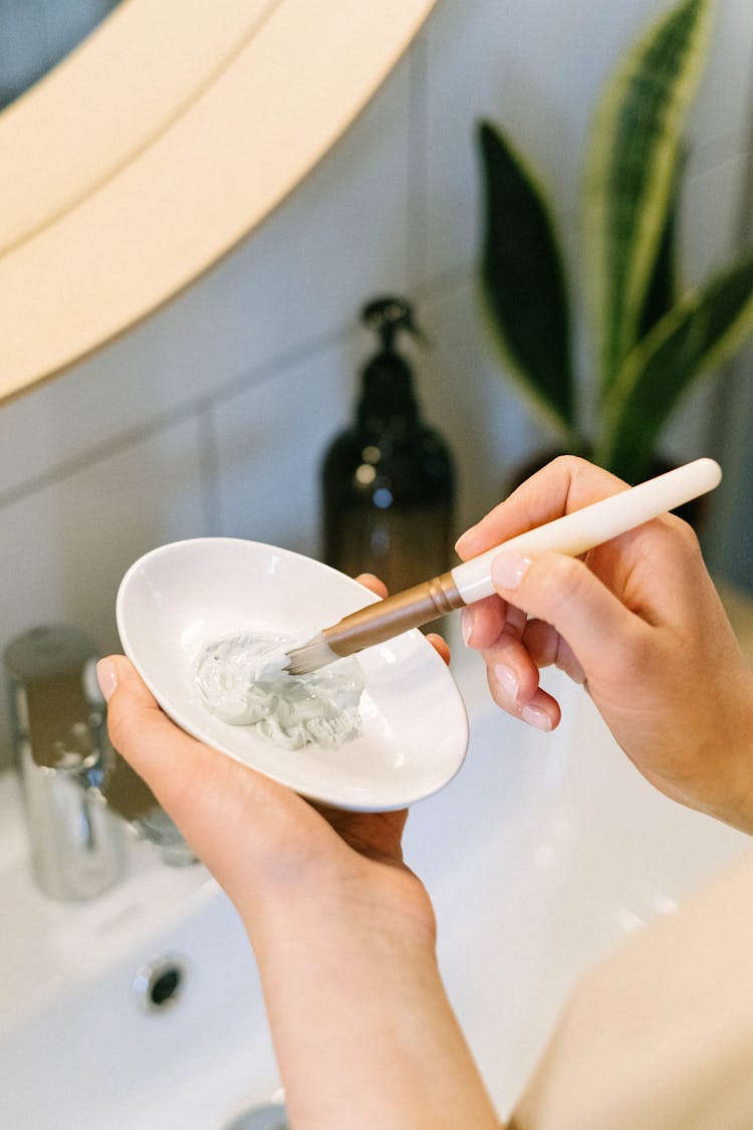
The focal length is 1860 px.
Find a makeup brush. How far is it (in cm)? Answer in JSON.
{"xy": [480, 568], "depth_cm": 62.4}
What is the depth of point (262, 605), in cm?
69.9
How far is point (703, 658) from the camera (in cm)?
65.9
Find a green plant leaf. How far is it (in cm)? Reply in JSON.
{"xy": [525, 285], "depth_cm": 94.8}
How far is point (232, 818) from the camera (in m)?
0.60
